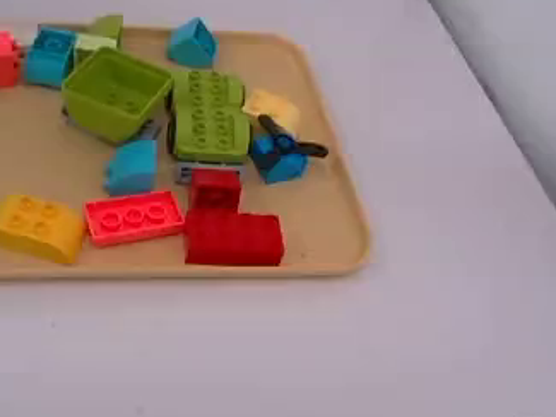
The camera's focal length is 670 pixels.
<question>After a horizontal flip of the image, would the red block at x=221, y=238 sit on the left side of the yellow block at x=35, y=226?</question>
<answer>yes</answer>
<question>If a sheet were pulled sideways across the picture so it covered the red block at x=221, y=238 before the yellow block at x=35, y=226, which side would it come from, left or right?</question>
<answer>right</answer>
